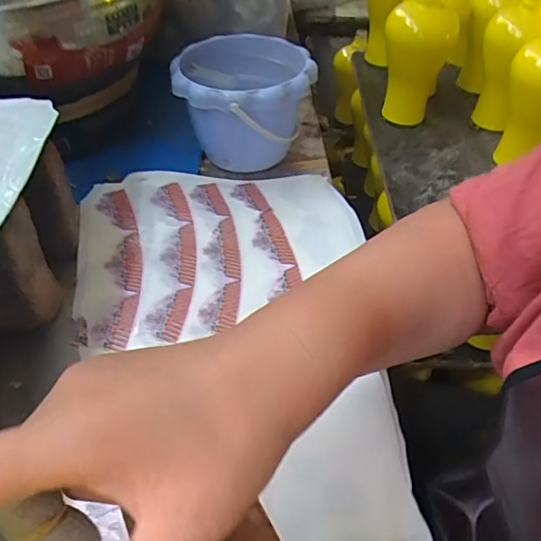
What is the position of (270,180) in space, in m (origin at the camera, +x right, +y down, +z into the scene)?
(0.000, -0.104, 0.595)

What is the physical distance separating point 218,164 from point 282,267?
0.187 meters

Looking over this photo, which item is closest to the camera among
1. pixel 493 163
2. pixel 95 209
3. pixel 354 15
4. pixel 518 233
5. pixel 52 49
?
pixel 518 233

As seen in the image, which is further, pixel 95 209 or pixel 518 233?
pixel 95 209

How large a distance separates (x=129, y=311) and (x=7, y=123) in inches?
7.29

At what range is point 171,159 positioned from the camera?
0.600m

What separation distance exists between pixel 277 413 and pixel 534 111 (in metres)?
0.669

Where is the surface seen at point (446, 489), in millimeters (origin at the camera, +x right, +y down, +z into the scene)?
(124, 155, 361)

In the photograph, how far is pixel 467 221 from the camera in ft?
1.024

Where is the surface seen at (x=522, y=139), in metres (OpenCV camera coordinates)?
(0.369, -0.191, 0.746)

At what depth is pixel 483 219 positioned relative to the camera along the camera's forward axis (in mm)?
299

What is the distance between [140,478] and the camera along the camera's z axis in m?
0.167

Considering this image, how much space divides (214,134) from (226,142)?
1.6 centimetres

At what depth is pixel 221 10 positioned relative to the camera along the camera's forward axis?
2.420ft

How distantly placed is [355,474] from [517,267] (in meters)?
0.172

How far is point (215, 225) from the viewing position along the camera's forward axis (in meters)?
0.528

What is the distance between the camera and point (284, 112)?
0.536 meters

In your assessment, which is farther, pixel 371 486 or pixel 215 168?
pixel 215 168

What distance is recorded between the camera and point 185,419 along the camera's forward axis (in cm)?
17.8

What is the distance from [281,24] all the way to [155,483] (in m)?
0.732

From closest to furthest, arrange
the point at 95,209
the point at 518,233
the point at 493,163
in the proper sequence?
the point at 518,233, the point at 95,209, the point at 493,163

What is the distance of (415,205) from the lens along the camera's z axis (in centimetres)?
69.2

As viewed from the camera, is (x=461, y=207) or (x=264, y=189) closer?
(x=461, y=207)
